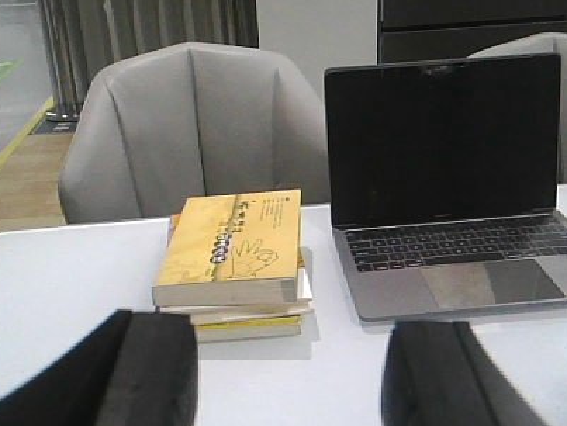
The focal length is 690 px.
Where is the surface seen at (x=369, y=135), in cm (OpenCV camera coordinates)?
(10.8, -9.7, 86.3)

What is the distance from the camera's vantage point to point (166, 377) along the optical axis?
0.100 m

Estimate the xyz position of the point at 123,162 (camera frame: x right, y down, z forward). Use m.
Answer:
(-0.270, -0.085, 1.165)

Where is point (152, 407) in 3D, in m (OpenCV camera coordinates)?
(-0.017, 0.026, 0.093)

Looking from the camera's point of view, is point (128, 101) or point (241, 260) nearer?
point (241, 260)

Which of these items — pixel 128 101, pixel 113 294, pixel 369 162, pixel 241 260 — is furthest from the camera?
pixel 128 101

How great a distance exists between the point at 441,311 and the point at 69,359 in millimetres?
650

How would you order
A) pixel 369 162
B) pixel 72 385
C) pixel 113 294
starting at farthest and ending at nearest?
1. pixel 369 162
2. pixel 113 294
3. pixel 72 385

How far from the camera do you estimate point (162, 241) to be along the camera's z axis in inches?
35.69

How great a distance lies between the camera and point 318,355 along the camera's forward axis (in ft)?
2.212

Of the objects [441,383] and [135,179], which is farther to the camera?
[135,179]

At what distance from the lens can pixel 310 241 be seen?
886 mm

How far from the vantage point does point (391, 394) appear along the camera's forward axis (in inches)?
4.13

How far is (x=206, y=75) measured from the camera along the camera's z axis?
1217 millimetres

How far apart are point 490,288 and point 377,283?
12.1 cm

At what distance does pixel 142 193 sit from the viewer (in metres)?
1.194

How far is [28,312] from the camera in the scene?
2.525 feet

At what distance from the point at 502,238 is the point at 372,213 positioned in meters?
0.164

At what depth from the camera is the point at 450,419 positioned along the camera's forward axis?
0.087 meters

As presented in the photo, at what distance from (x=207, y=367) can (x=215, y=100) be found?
2.131ft

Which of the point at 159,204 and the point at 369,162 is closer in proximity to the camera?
the point at 369,162

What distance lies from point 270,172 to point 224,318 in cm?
56.0

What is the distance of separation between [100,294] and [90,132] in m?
0.414
